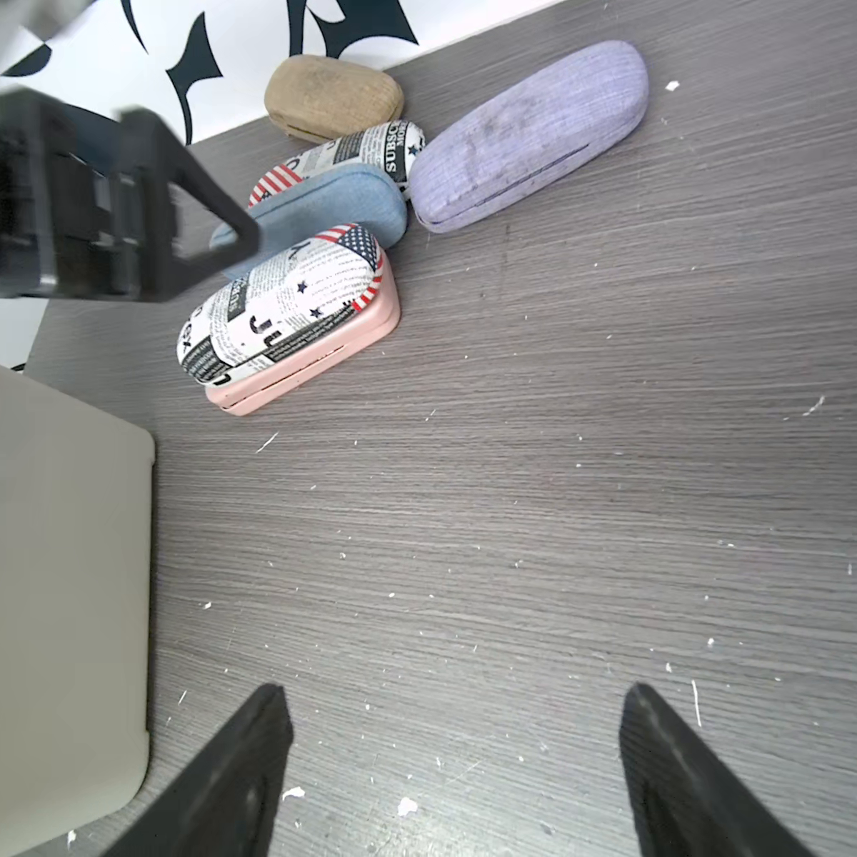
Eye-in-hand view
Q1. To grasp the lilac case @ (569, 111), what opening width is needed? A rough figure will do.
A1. 61 mm

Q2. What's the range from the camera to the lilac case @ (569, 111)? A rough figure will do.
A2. 285 mm

